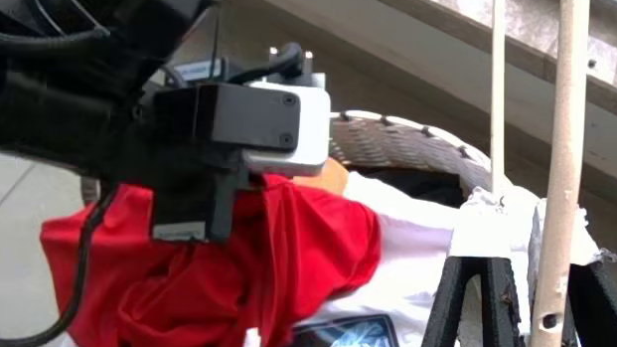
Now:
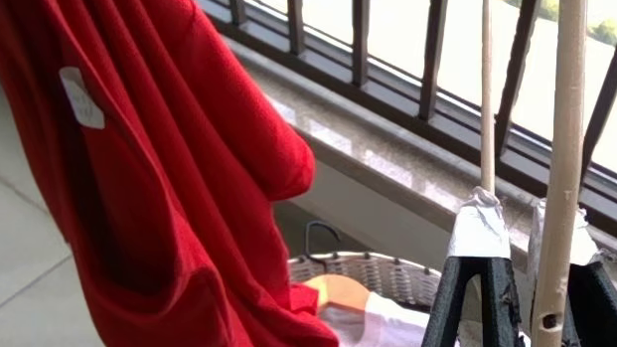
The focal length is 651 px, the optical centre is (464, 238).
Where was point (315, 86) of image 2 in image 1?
out of view
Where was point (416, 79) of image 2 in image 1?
out of view
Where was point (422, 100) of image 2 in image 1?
out of view
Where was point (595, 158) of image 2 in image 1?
out of view
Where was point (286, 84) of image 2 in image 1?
out of view
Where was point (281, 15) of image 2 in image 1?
out of view
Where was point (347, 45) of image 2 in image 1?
out of view
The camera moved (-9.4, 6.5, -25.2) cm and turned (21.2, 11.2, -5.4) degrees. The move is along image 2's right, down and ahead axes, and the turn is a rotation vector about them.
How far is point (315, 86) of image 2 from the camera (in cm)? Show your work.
In image 1: out of view, so can't triangulate
Depth ~ 106.6 cm
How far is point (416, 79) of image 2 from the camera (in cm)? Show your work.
In image 1: out of view, so can't triangulate
Depth ~ 100.9 cm
